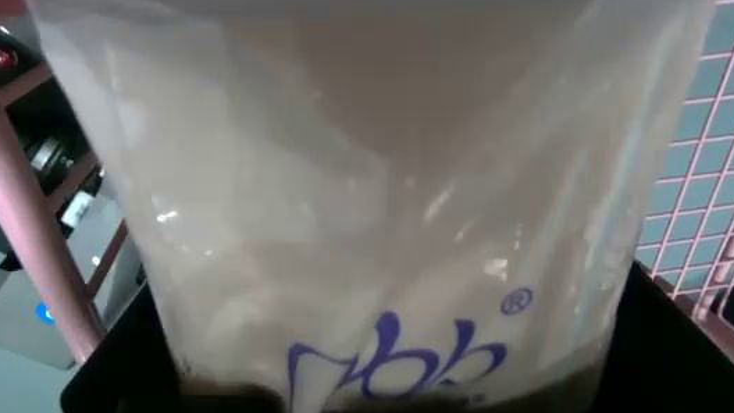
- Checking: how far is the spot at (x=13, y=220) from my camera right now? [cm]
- Approximately 8.4 centimeters
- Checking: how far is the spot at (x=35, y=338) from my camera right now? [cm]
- Approximately 68.2 centimeters
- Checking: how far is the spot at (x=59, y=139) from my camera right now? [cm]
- Approximately 57.7 centimeters
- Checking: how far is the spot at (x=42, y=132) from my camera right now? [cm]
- Approximately 56.1 centimeters
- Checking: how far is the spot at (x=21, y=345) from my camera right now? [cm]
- Approximately 68.6 centimeters
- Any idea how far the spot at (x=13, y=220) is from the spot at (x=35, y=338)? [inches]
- Approximately 30.3 inches
